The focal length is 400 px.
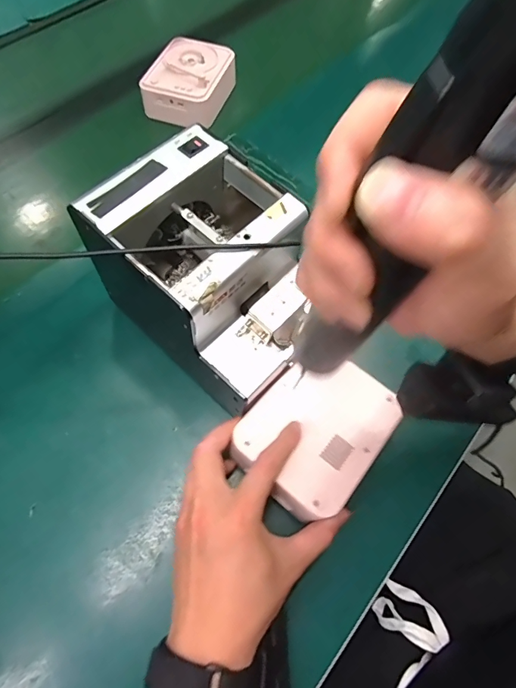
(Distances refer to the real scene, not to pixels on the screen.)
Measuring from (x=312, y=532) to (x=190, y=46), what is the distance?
2.051ft

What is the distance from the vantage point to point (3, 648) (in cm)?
30.2

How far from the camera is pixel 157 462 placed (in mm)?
364

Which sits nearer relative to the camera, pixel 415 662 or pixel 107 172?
pixel 415 662

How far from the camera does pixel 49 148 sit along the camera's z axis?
32.59 inches

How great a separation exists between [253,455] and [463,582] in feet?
0.97

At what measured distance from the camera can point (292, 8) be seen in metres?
1.09

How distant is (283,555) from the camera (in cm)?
28.1

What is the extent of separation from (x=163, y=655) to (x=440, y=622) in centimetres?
27.3

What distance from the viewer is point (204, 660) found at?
0.796 feet

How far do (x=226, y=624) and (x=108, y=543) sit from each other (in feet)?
0.44

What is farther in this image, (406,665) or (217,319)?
(406,665)

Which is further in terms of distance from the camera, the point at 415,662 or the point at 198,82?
the point at 198,82

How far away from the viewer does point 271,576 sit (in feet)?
0.86

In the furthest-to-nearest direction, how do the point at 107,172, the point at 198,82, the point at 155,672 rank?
1. the point at 107,172
2. the point at 198,82
3. the point at 155,672

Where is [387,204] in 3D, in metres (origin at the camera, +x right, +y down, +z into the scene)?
(0.037, -0.040, 0.114)

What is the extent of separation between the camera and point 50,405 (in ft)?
1.23

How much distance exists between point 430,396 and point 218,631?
0.19m

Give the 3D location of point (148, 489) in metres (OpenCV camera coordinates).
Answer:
(-0.096, 0.127, 0.353)

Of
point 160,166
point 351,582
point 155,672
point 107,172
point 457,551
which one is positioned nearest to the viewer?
point 155,672

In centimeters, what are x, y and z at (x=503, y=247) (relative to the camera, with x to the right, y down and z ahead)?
(7.4, -2.9, 12.2)

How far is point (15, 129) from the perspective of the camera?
2.537 feet

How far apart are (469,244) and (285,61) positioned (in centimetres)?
135.2
